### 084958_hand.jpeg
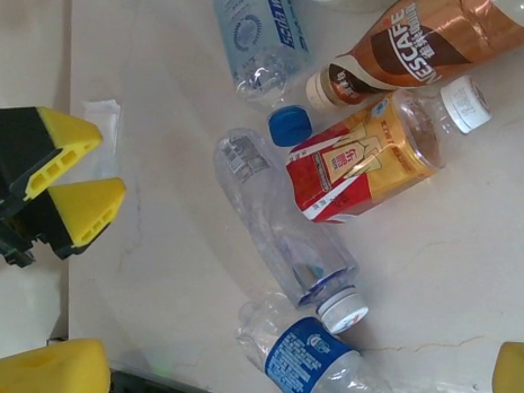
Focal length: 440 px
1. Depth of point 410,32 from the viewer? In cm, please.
25.0 centimetres
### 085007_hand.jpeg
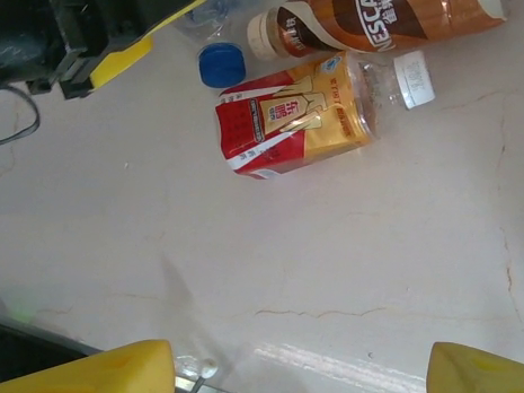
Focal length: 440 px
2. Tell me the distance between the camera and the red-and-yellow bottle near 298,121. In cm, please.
25.7 centimetres
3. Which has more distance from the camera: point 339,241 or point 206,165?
point 206,165
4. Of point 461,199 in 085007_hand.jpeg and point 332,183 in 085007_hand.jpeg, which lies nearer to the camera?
point 461,199 in 085007_hand.jpeg
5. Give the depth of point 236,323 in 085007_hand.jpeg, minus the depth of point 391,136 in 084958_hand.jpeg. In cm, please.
7.9 centimetres
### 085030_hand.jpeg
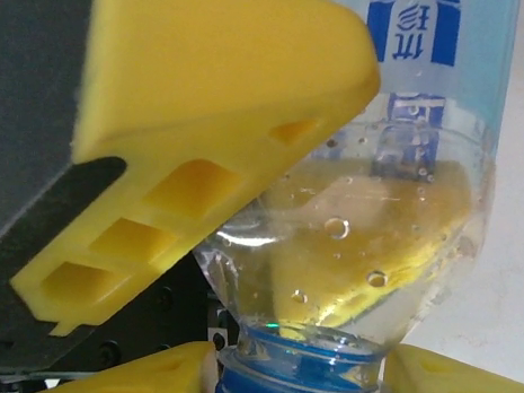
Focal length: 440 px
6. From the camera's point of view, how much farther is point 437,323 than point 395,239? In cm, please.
27.0 centimetres
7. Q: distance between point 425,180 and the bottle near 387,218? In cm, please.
0.9 centimetres
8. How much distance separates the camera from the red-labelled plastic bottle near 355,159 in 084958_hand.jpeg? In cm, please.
27.0 centimetres
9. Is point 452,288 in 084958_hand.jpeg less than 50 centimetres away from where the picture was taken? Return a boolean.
true
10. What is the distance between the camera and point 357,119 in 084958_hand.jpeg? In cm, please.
27.7 centimetres
